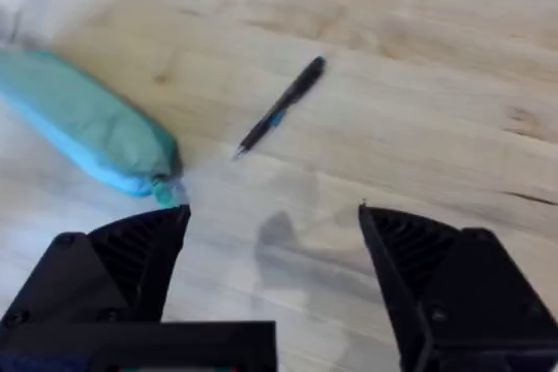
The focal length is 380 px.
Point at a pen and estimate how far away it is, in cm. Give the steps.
Pixel: (280, 105)
Edge pixels: (239, 156), (324, 59)
Size in the image = √((324 − 239)² + (156 − 59)²) = 129 px
Physical size ≈ 13.9 cm
Depth = focal length × physical size / size in the image = 380 × 13.9 / 129 = 40.9 cm
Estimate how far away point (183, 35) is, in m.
0.43
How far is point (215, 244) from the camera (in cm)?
41.1
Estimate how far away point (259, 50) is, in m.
0.42
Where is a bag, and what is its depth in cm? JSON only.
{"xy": [75, 119], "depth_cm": 35.7}
